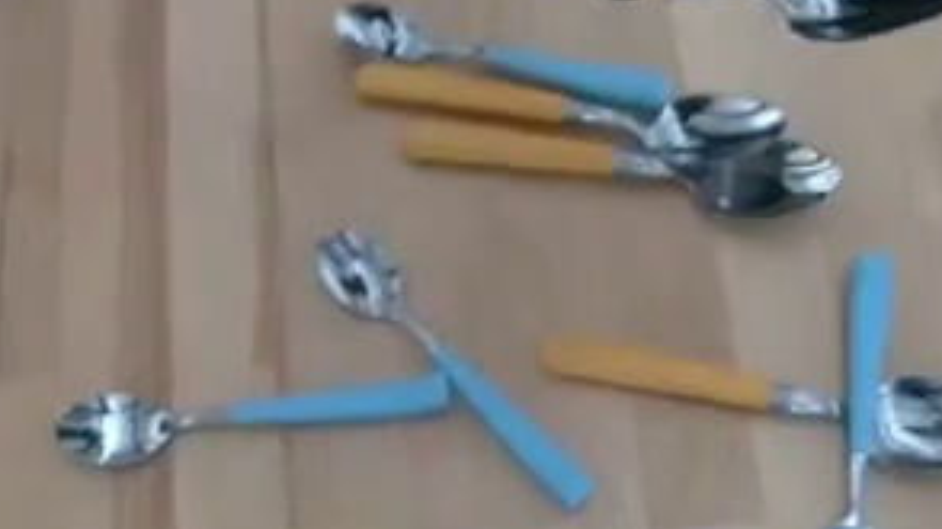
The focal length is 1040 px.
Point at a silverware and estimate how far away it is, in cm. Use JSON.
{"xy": [357, 267], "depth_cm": 43.8}
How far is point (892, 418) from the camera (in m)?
0.415
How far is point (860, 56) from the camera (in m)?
0.481
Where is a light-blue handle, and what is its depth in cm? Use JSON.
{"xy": [629, 88], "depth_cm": 46.6}
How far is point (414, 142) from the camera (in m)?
0.457
